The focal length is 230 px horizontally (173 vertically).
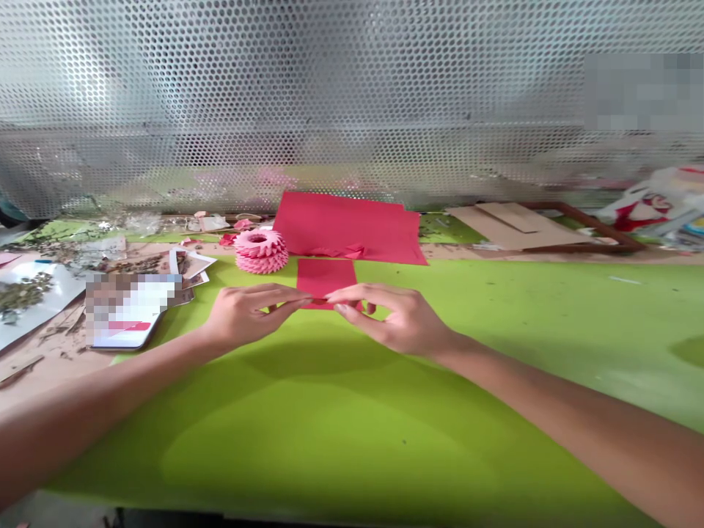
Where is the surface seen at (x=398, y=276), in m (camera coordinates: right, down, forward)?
(0.078, 0.029, 0.465)

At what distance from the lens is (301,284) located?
0.40 meters

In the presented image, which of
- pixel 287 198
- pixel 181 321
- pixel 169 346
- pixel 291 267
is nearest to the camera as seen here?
pixel 169 346

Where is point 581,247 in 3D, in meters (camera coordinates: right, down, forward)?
(0.458, -0.048, 0.640)

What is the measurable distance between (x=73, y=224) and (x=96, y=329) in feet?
1.32

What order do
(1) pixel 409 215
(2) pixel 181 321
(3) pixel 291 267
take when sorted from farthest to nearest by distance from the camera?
(1) pixel 409 215, (3) pixel 291 267, (2) pixel 181 321

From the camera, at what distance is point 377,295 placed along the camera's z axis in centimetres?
25.6

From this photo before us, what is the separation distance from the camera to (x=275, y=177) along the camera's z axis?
859mm

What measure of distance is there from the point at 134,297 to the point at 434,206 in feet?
2.46

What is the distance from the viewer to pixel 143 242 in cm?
44.0

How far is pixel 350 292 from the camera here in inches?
10.34

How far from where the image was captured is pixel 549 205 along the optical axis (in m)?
0.77

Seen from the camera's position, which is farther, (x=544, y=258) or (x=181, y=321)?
(x=544, y=258)

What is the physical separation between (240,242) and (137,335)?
0.24 m

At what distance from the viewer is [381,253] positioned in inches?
20.65

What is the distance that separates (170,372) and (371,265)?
38.2 cm

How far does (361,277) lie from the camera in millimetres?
447

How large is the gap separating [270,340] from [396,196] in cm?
67.2

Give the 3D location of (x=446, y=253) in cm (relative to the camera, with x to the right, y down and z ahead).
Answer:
(18.8, -3.0, 56.5)

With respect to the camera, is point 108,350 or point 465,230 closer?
point 108,350

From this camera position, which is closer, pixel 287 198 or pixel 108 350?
pixel 108 350

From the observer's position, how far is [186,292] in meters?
0.34

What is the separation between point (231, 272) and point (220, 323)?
201 millimetres
